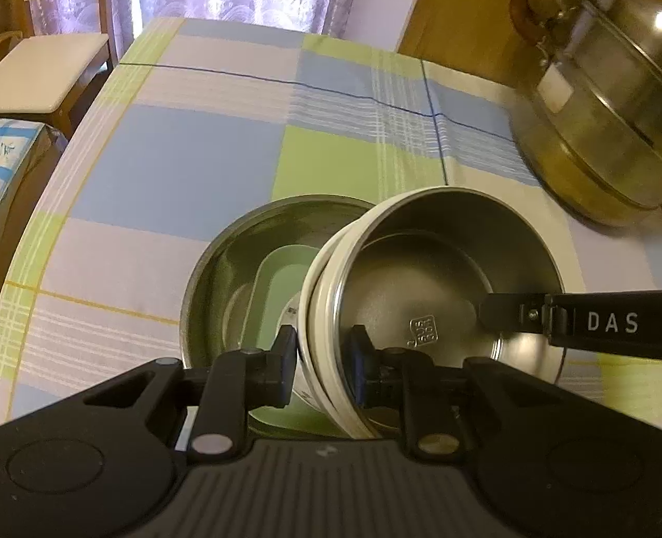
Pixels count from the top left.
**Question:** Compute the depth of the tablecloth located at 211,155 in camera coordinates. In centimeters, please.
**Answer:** 34.5 centimeters

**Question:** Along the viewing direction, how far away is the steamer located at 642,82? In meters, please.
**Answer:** 0.249 meters

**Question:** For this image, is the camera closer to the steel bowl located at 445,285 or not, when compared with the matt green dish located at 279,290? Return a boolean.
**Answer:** true

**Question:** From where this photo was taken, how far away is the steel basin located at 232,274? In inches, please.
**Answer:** 10.8 inches

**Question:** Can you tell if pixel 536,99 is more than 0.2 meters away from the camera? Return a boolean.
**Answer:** true

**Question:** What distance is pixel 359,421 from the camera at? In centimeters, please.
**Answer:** 12.3 centimeters

